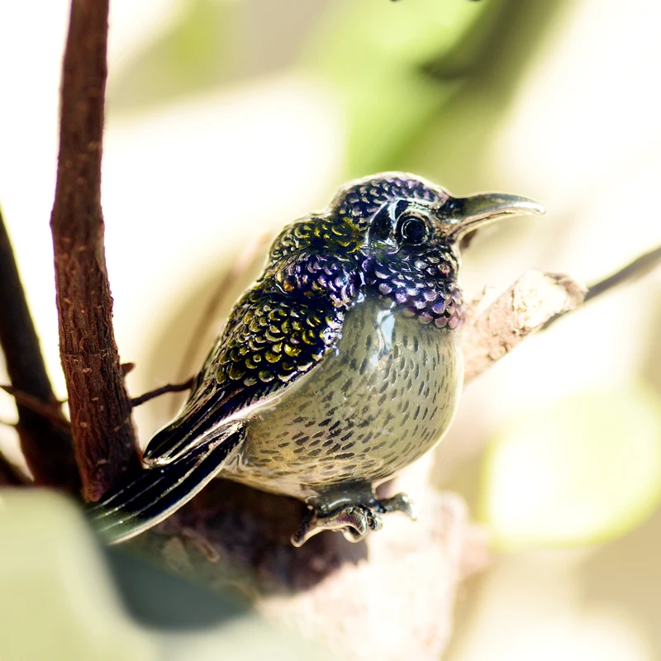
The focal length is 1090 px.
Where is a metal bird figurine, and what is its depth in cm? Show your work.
Location: (326, 364)
Edges: (121, 539), (472, 196)
Size in the image = sqrt((472 - 121)**2 + (539 - 196)**2) = 491 px
Real size ~ 5.3 cm
Distance from the camera = focal length * real size / size in the image = 1090 * 5.3 / 491 = 11.8 cm
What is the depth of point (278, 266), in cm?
12.0
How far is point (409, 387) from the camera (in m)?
0.117
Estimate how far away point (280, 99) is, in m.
0.166
